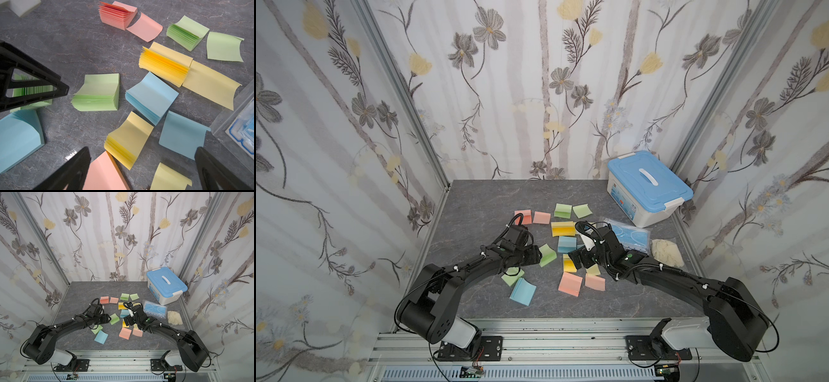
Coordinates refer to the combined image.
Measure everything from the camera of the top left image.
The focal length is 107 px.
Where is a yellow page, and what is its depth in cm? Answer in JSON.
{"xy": [209, 82], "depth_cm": 23.5}
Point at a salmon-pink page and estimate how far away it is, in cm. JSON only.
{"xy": [144, 27], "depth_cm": 30.5}
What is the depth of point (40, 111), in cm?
23.7
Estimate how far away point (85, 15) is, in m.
0.343
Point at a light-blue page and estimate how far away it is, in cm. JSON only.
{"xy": [181, 139], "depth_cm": 19.8}
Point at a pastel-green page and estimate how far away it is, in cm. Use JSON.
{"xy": [223, 46], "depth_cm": 26.8}
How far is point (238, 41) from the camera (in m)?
0.272
